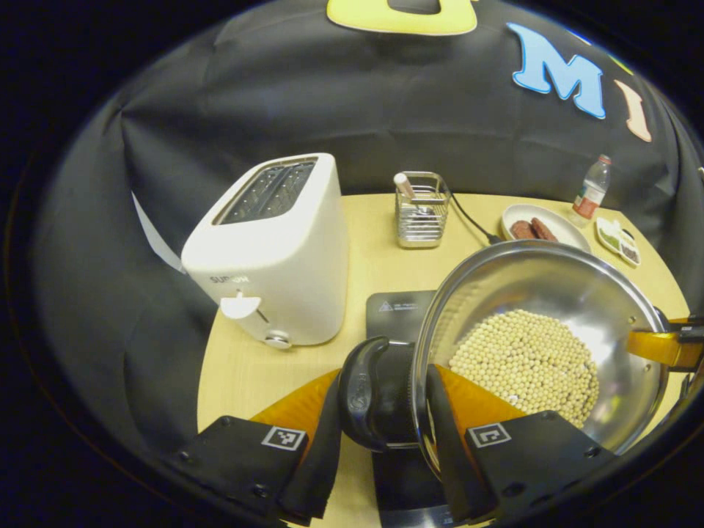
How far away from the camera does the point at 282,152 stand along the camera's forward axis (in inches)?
15.87

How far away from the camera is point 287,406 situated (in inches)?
3.44

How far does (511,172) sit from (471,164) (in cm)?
9.5

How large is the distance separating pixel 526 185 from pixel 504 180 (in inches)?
2.52

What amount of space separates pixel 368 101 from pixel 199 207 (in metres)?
0.46

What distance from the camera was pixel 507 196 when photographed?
41.6 centimetres

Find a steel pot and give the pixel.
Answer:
(537, 286)

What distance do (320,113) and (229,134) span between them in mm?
195

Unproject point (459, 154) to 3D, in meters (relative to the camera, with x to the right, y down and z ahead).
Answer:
(0.202, -0.245, 0.374)

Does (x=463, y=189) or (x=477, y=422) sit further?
(x=463, y=189)

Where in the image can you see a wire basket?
(421, 209)

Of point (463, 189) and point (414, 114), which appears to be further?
point (463, 189)

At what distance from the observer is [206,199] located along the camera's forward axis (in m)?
0.47

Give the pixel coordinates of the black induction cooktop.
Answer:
(399,309)

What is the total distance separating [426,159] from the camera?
39.8 centimetres

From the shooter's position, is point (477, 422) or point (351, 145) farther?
point (351, 145)

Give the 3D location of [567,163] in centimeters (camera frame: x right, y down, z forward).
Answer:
(45.9, -26.0, 29.8)

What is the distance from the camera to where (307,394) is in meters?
0.10

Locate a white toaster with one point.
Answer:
(273, 249)

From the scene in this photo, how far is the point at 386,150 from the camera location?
1.292 feet

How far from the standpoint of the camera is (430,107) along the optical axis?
12.12 inches
